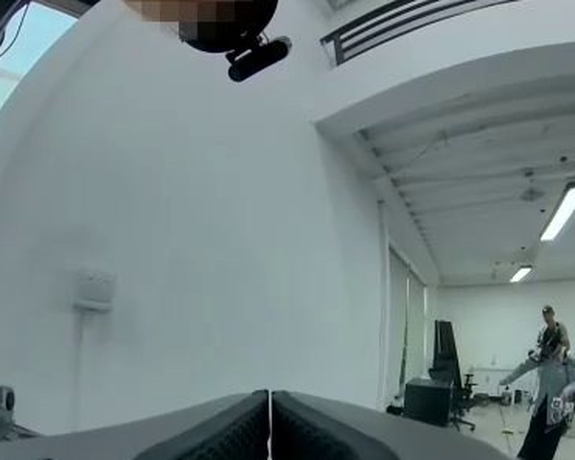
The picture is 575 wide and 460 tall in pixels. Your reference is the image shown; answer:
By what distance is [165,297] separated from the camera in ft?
1.803

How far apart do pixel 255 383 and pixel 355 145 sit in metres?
1.562

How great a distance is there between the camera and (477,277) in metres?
4.432

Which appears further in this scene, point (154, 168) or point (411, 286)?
point (411, 286)

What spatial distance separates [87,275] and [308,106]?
1442 mm

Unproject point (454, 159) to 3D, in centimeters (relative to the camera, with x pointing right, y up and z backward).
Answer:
(139.9, 64.3, -178.5)

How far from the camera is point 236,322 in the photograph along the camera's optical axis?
702mm

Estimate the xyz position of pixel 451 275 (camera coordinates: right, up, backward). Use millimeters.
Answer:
(3814, -916, -4799)

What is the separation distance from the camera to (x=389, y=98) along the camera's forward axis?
3.844ft

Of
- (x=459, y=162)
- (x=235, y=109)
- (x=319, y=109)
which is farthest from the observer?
(x=459, y=162)

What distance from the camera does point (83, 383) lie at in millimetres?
336

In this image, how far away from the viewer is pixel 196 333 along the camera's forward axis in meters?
0.587

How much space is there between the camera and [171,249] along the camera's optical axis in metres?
0.598

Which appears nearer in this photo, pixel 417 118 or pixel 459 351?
pixel 417 118

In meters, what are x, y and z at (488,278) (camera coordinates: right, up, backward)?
(4.459, -0.872, -4.252)

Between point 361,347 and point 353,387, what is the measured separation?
0.884ft

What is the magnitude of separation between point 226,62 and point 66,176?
81.8 cm

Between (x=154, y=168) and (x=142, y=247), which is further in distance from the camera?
(x=154, y=168)

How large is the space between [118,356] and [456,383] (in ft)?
17.078

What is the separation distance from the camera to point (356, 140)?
5.395 feet

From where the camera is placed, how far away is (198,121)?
760mm

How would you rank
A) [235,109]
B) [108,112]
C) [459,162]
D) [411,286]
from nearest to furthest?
[108,112] → [235,109] → [459,162] → [411,286]

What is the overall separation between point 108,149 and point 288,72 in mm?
1180
